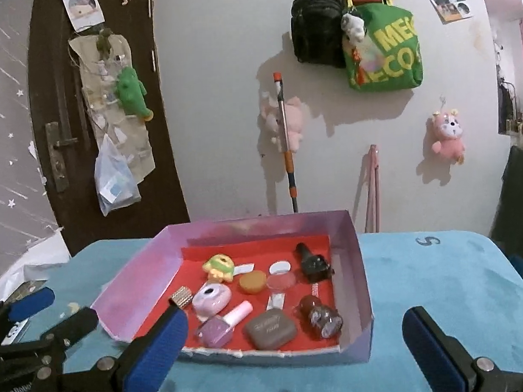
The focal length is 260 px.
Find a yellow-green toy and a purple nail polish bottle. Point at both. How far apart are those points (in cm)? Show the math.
Yellow-green toy: pixel (220, 267), depth ≈ 35.5 cm
Purple nail polish bottle: pixel (220, 328), depth ≈ 26.3 cm
Gap in the image plane ≈ 6.0 cm
Depth gap = 35.5 - 26.3 = 9.2 cm
Total distance = √(gap in the image plane² + depth gap²) = √(6.0² + 9.2²) = 11.0 cm
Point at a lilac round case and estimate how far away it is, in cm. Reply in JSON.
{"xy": [211, 301], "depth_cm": 30.3}
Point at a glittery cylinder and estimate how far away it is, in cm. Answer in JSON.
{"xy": [181, 296], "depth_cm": 31.8}
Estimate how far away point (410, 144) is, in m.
1.08
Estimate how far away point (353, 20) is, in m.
0.68
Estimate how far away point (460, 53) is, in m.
0.80
